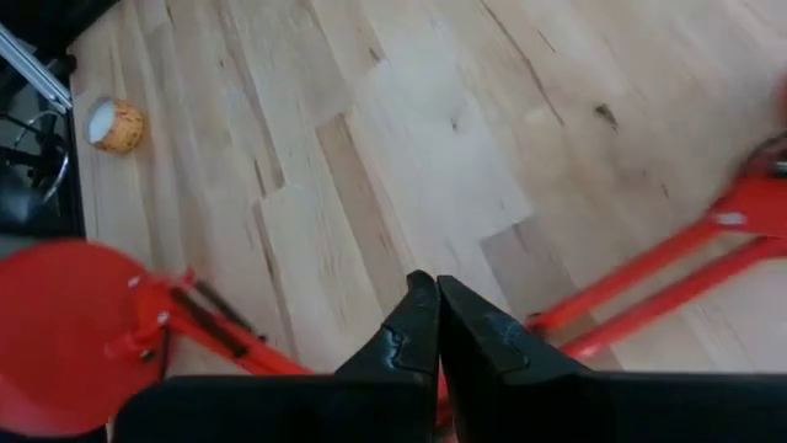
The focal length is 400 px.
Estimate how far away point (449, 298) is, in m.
0.088
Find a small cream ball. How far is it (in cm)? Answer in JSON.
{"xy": [114, 124], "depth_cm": 42.6}
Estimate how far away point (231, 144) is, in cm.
39.4
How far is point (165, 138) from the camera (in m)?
0.437
